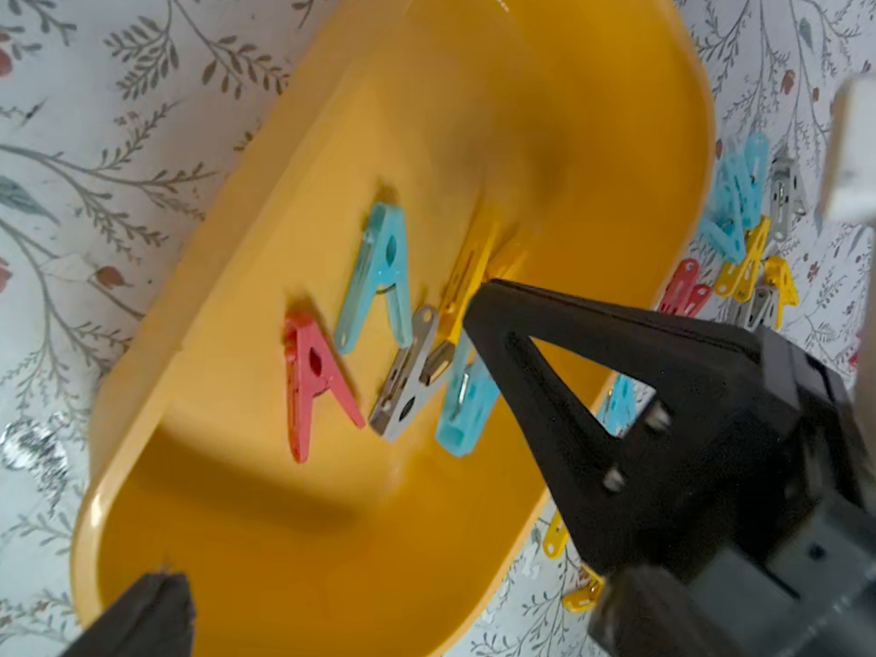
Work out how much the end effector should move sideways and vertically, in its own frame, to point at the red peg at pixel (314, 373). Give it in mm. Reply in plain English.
Aligning the claw with the red peg at pixel (314, 373) in the gripper's frame takes 38 millimetres to the left and 42 millimetres down.
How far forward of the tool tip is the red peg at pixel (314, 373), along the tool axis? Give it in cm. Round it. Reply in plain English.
Along where the gripper points, the separation between its tips and the red peg at pixel (314, 373) is 12 centimetres.
